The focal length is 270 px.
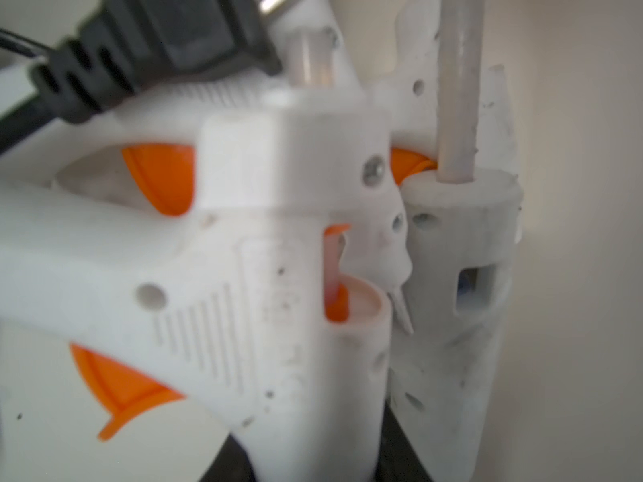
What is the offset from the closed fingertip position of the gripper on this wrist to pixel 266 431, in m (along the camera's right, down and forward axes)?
(-0.012, -0.013, -0.037)

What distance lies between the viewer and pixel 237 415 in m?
0.058

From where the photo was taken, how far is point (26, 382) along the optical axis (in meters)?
0.117

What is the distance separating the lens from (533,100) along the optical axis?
13.1cm

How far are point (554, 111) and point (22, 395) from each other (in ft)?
0.911

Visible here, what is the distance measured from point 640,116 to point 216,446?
0.936 ft

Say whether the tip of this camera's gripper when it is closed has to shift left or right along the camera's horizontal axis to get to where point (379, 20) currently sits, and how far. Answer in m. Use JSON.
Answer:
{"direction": "right", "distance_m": 0.023}

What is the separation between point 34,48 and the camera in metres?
0.084

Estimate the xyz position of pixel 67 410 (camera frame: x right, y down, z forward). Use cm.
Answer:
(-11.9, 7.4, 12.5)

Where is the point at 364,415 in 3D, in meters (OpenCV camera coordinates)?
(0.010, 0.038, 0.063)

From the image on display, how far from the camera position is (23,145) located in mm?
63

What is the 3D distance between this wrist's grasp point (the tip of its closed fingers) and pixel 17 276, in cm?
8.6

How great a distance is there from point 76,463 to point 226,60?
191mm

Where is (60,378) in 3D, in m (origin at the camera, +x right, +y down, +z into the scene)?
(-0.117, 0.057, 0.120)

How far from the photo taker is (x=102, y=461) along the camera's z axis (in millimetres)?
138

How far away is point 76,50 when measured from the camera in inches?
2.17

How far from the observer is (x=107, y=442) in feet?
0.444

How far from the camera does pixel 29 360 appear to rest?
0.115 metres

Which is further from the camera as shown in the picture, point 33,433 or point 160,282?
point 33,433

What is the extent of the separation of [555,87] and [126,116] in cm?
17.9

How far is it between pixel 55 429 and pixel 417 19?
223mm

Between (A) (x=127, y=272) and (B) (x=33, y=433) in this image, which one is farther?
(B) (x=33, y=433)

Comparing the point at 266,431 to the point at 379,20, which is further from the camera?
the point at 379,20

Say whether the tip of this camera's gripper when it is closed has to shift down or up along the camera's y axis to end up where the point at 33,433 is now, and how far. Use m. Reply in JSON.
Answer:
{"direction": "down", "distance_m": 0.033}
